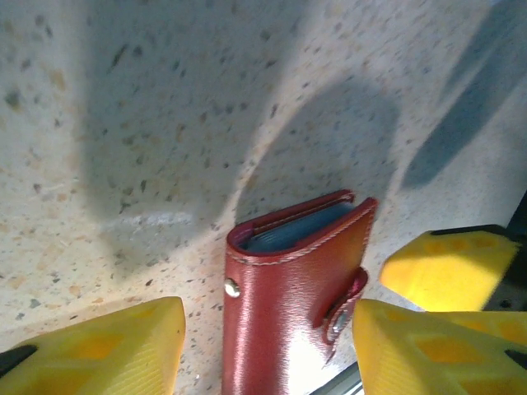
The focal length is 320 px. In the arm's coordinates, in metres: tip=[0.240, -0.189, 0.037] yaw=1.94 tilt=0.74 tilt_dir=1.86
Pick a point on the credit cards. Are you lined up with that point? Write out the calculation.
Credit cards: at (288, 234)
Spot straight below the gripper: (237, 287)
Gap right in the image ≈ 0.025 m
Gap up in the image ≈ 0.006 m
Image right, in the arm's axes = (cos(yaw), sin(yaw)) = (cos(1.94), sin(1.94)) = (-0.361, 0.933)
Image up, in the arm's axes = (-sin(yaw), cos(yaw)) = (-0.933, -0.361)
Move = gap right × image right + gap up × image up = 0.025 × (-0.361, 0.933) + 0.006 × (-0.933, -0.361) = (-0.015, 0.021) m
Target = tip + move = (0.240, -0.189) + (-0.015, 0.021) = (0.225, -0.168) m
Distance to move = √((-0.015)² + 0.021²) = 0.026 m
Lined up (within 0.02 m)? 0.026 ≥ 0.02, so no
